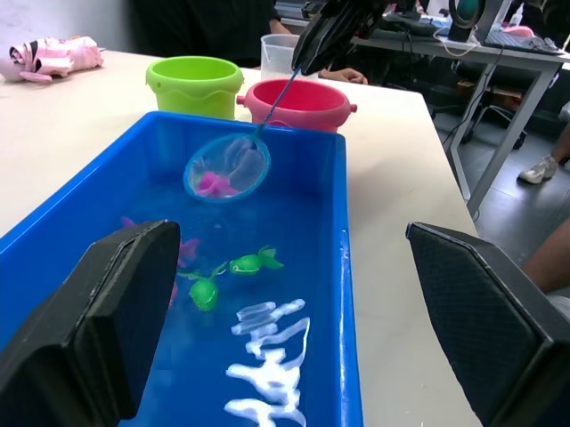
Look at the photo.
Measured from the camera, point (256, 316) is 217 mm away.
The actual distance between point (339, 238) and point (256, 316) is close to 72 mm.
Looking through the camera, point (150, 242) is about 73 mm away.
Of point (291, 385) and point (94, 253), the shallower in depth is point (94, 253).
Measured from the camera, point (28, 322) is 54 mm away.
The distance from the camera to point (346, 244) is 197 mm.
The image puts point (339, 238) at a depth of 200 mm.
